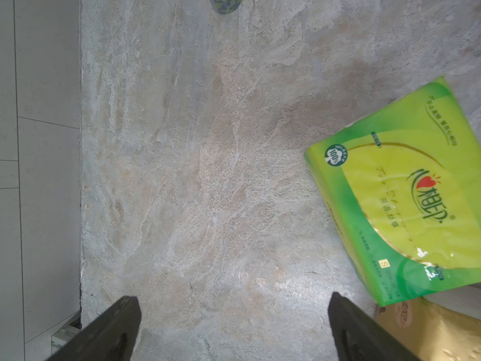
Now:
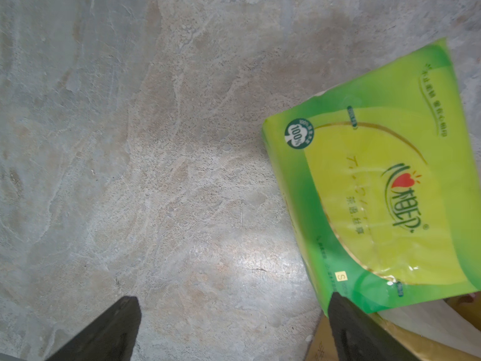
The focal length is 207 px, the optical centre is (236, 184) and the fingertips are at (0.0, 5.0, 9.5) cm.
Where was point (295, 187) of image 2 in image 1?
[336, 194]
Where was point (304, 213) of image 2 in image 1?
[346, 213]
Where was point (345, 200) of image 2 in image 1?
[378, 200]
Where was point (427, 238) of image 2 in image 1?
[456, 226]
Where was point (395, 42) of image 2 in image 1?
[411, 75]
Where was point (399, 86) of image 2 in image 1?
[410, 113]
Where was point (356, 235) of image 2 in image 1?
[392, 228]
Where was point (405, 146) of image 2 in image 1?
[422, 156]
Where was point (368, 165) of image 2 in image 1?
[394, 173]
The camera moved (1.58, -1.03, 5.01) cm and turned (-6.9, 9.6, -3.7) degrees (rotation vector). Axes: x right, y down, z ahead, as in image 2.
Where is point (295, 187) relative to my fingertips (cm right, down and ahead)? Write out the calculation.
Same point in image 1: (336, 194)
Lens distortion: small
With the camera's turn undone = (336, 194) rotated by (6.9, -9.6, 3.7) degrees = (296, 174)
Disparity in y = 174 - 187 = -13 px
Pixels from centre = 174 - 184 = -10 px
Depth = (focal length * move down - pixels from centre * move ahead) / disparity = (207 * (-1.03) - (-10) * 5.01) / (-13) = (-213.21 - (-50.1)) / (-13) = -163.11 / (-13) = 12.5 cm
Right of the camera = (x - centre x) * depth / focal length = (295 - 236) * 12.5 / 207 = 3.6 cm
Down from the camera = (y - centre y) * depth / focal length = (187 - 184) * 12.5 / 207 = 0.2 cm
From the fingertips = (right, down, depth) - fingertips = (3.6, 0.2, 12.5) - (0.0, 5.0, 9.5) = (3.6, -4.8, 3.0) cm
Between the fingers? no
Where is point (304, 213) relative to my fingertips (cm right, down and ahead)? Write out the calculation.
Same point in image 1: (346, 213)
Lens distortion: small
With the camera's turn undone = (346, 213) rotated by (6.9, -9.6, 3.7) degrees = (303, 192)
Disparity in y = 192 - 213 = -21 px
Pixels from centre = 192 - 184 = 8 px
Depth = (focal length * move down - pixels from centre * move ahead) / disparity = (207 * (-1.03) - 8 * 5.01) / (-21) = (-213.21 - 40.08) / (-21) = -253.29 / (-21) = 12.1 cm
Right of the camera = (x - centre x) * depth / focal length = (304 - 236) * 12.1 / 207 = 4.0 cm
Down from the camera = (y - centre y) * depth / focal length = (213 - 184) * 12.1 / 207 = 1.7 cm
From the fingertips = (right, down, depth) - fingertips = (4.0, 1.7, 12.1) - (0.0, 5.0, 9.5) = (4.0, -3.3, 2.6) cm
Between the fingers? no
